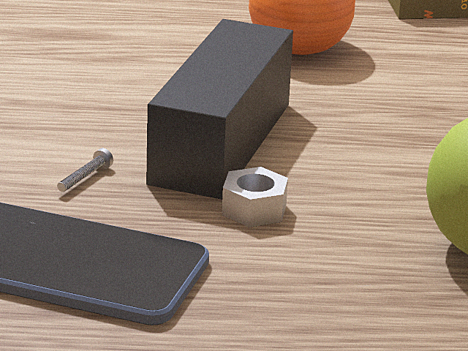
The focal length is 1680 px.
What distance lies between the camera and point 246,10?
1138 millimetres

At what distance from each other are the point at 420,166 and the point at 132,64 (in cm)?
21.0

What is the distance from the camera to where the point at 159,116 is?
893 mm

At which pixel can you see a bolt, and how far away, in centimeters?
[97,162], 92.1 centimeters

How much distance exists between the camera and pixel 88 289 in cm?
80.5

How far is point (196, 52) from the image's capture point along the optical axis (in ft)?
3.127

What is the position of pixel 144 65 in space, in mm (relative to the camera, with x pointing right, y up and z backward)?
(-56, 69, -1053)

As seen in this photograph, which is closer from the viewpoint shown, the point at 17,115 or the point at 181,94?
the point at 181,94

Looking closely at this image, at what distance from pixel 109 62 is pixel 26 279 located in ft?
0.901

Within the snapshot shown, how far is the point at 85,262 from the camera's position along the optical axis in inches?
32.51

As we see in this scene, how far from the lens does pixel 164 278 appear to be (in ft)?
2.675

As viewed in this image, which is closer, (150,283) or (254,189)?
(150,283)

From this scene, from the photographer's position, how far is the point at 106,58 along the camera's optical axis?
3.481 ft

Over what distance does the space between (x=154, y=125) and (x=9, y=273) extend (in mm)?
130

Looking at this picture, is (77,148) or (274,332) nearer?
(274,332)

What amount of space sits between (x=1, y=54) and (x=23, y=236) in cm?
24.3

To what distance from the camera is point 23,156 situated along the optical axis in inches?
37.00

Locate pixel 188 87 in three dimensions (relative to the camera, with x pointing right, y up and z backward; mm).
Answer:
(-25, 48, -912)
